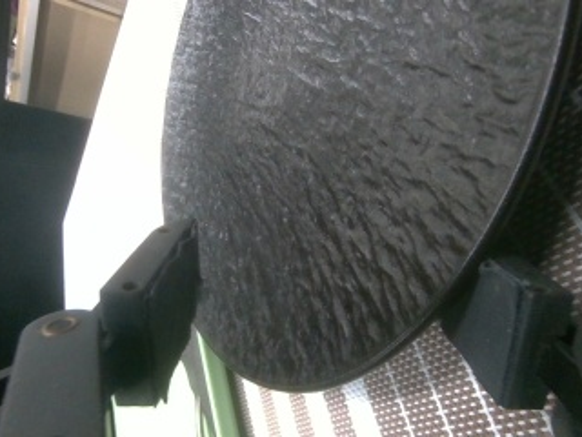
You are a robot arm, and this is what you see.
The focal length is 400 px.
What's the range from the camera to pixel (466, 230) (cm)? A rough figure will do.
8

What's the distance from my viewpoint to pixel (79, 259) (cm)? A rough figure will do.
58

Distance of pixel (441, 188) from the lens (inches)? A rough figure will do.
4

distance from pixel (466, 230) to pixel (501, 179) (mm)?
11

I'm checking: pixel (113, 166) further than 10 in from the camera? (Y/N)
Y

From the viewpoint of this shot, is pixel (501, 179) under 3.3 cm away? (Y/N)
N

